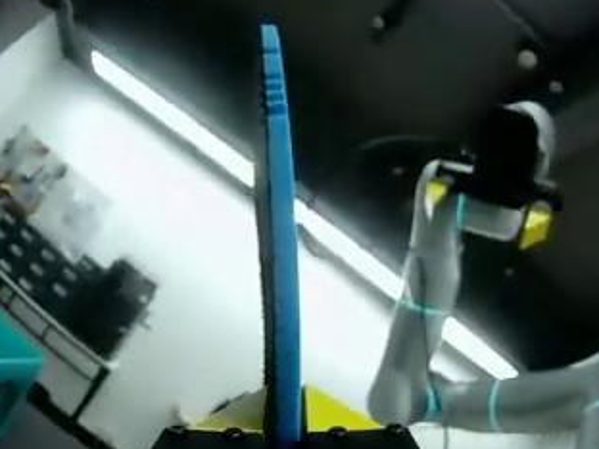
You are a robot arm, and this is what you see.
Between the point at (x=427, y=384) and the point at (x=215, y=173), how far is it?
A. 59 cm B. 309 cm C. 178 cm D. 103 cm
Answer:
B. 309 cm
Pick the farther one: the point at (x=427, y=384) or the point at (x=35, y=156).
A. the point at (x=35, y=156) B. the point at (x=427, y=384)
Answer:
A. the point at (x=35, y=156)
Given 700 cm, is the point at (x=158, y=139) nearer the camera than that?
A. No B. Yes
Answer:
B. Yes
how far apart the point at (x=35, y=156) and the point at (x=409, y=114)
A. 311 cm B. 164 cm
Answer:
A. 311 cm
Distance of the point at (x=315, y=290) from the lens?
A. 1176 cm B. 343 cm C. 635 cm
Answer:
B. 343 cm
